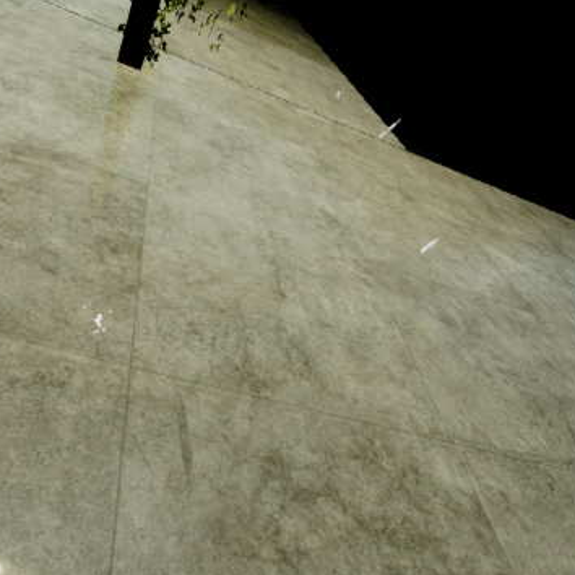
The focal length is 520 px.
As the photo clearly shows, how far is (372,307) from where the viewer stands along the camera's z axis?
8.51ft

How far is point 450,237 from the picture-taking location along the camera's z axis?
3962mm

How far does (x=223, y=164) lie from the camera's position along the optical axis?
124 inches

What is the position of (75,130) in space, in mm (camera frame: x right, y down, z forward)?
(-1100, -804, 2616)

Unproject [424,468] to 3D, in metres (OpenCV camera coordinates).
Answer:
(0.46, 0.63, 1.84)

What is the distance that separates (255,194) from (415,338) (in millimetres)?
1194

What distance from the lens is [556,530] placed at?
1925 mm

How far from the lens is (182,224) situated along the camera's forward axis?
2375 millimetres

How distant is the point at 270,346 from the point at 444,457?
74 cm

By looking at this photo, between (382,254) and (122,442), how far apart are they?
85.4 inches

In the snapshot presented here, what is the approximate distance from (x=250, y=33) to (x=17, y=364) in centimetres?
636

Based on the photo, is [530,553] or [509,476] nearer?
[530,553]

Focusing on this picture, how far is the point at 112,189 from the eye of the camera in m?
2.34

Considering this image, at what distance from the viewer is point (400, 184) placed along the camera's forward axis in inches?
176

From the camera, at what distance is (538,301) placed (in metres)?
3.74

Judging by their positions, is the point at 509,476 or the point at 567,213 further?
the point at 567,213

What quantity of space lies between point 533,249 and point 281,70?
3109 millimetres

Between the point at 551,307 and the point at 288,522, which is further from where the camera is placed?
the point at 551,307

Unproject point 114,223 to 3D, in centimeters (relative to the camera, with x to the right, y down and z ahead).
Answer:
(-73, -27, 212)

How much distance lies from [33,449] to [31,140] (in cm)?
169

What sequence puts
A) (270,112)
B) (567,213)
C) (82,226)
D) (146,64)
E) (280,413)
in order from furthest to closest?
(567,213) → (270,112) → (146,64) → (82,226) → (280,413)

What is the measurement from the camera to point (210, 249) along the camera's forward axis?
2.32m

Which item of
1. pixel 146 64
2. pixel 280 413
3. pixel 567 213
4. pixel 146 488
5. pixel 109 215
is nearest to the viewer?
pixel 146 488
